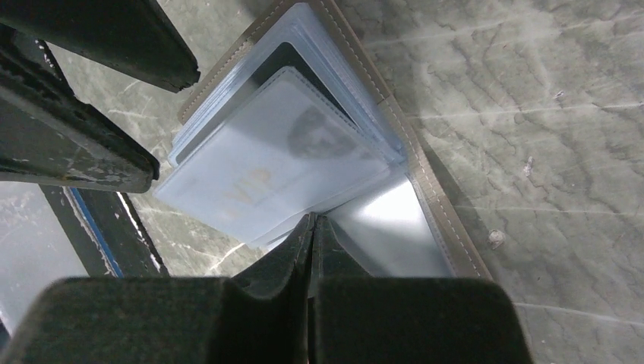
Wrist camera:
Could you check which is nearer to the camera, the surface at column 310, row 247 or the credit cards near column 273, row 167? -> The nearer one is the surface at column 310, row 247.
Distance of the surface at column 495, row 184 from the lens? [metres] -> About 0.119 m.
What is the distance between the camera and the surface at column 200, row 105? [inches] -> Looks like 6.3 in.
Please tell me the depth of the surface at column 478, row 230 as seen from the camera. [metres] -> 0.127 m or so.
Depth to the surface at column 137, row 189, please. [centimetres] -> The surface at column 137, row 189 sits about 8.6 cm away.
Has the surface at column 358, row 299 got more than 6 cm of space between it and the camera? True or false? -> false
